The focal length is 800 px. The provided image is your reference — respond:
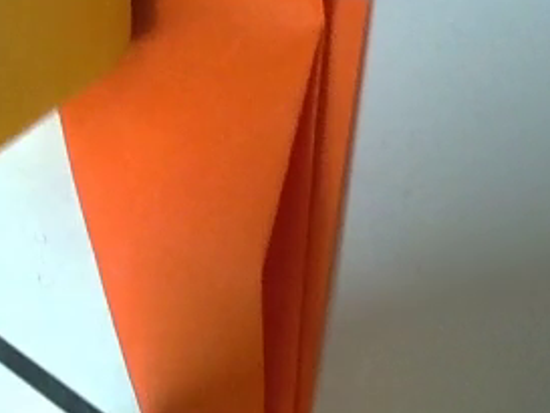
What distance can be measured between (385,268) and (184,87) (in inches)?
1.08

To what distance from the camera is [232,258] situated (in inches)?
3.30

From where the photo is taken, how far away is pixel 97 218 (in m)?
0.092

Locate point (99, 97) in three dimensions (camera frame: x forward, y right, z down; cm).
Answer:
(8.8, -2.0, -1.2)

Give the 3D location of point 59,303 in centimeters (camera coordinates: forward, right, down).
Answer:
(10.1, -2.8, 1.3)

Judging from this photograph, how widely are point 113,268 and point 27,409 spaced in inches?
1.22

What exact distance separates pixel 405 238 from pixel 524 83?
0.017 m

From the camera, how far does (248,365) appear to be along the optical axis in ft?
0.282

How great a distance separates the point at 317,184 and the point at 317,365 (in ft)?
0.063

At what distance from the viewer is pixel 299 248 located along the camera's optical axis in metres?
0.081

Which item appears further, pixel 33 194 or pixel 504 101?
pixel 33 194

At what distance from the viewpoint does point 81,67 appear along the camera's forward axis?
0.077 metres

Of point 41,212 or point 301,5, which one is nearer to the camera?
point 301,5

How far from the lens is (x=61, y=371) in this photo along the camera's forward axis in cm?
10.3

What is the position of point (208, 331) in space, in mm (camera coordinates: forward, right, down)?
(88, -7, 14)

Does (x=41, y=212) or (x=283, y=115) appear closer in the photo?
(x=283, y=115)

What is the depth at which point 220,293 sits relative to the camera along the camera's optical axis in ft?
0.281

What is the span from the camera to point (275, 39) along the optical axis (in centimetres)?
7.7

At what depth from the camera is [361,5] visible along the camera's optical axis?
74 millimetres

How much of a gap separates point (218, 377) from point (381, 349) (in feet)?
0.062
